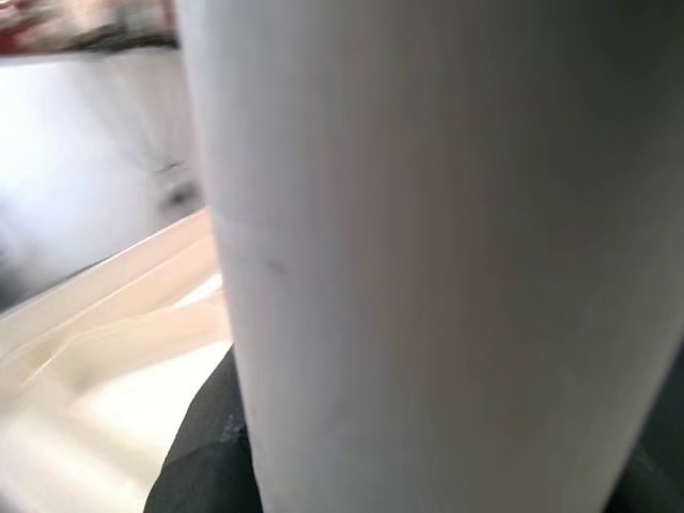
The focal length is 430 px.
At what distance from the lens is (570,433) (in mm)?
62

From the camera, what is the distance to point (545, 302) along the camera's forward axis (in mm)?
52

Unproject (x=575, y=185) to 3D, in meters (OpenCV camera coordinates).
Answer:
(0.025, -0.007, 0.047)

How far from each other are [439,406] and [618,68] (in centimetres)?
4.4

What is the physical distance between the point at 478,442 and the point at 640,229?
0.04 meters

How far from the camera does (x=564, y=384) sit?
0.188ft

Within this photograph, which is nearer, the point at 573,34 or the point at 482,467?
the point at 573,34

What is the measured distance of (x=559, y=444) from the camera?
0.06 meters

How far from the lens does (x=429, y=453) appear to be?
61 millimetres

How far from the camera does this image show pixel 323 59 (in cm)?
4.6

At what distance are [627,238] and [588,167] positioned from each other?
0.039 ft

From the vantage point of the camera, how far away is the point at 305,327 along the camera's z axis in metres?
0.06

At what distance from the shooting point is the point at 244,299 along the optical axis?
0.06m

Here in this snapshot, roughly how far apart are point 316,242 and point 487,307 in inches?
0.86

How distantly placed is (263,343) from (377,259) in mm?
24

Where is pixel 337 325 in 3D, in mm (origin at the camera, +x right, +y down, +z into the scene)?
(-1, 9, 56)

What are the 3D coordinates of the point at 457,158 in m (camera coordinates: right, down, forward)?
(0.012, -0.010, 0.045)

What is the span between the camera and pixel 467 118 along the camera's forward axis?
4.4cm
